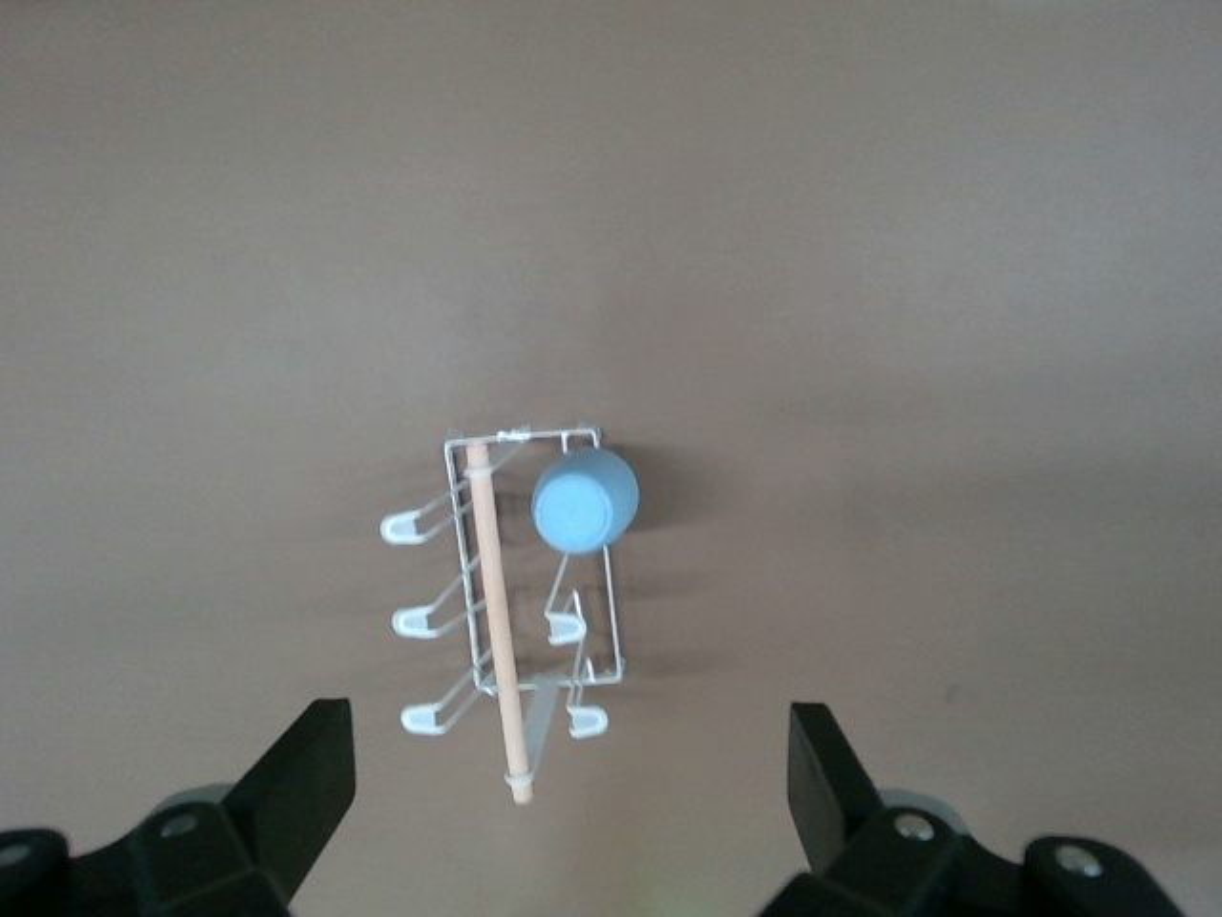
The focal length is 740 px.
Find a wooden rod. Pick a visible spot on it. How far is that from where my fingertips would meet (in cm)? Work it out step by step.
Where the fingertips would meet: at (570, 746), depth ≈ 16.4 cm
Wooden rod: at (478, 453), depth ≈ 47.1 cm
Ahead = object depth - fingertip depth = 47.1 - 16.4 = 30.7 cm
Right of the fingertips ≈ -7.8 cm
Down from the fingertips ≈ -7.0 cm
Distance = √(ahead² + right² + down²) = √(30.7² + (-7.8)² + (-7.0)²) = 32.4 cm
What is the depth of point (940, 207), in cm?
60.0
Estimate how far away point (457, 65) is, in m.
0.601
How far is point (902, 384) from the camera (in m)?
0.624
